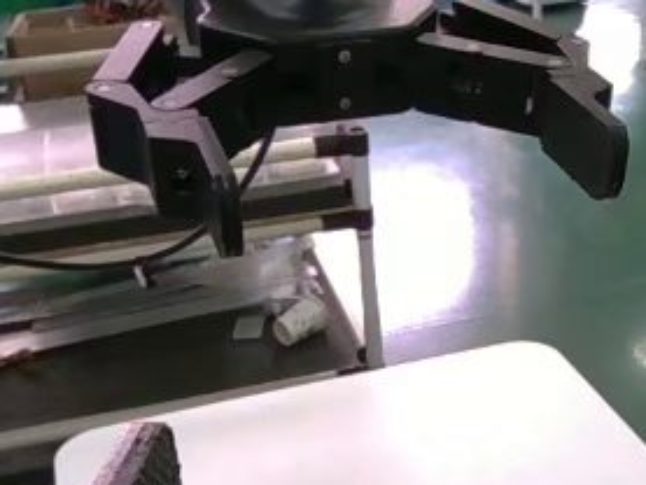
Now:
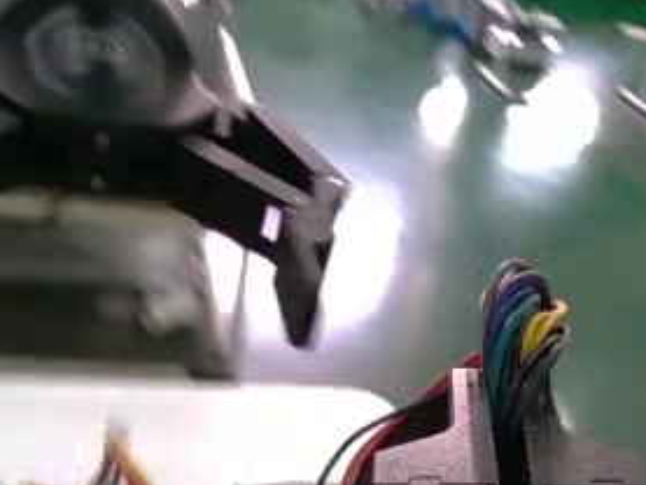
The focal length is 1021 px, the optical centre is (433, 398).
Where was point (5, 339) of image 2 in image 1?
[154, 384]
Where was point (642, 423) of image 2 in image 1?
out of view
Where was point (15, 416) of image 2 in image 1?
[200, 442]
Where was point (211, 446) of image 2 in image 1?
[388, 427]
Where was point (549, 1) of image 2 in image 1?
out of view
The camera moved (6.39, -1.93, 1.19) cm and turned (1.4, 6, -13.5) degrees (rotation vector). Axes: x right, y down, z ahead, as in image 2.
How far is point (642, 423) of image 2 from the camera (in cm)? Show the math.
In image 1: out of view, so can't triangulate
Estimated depth ≈ 294.6 cm
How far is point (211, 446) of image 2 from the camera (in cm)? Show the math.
In image 1: (388, 427)
Lens distortion: small
With the camera's turn undone = (388, 427) rotated by (-1.4, -6, 13.5) degrees = (272, 428)
Disparity in x = 272 − 211 = 61 px
Pixels from centre = 272 − 433 = -161 px
Depth = (focal length × move right − pixels from centre × move ahead) ÷ disparity = (1021 × 6.39 − (-161) × 1.19) ÷ 61 = (6524.19 − (-191.59)) ÷ 61 = 6715.78 ÷ 61 = 110.1 cm
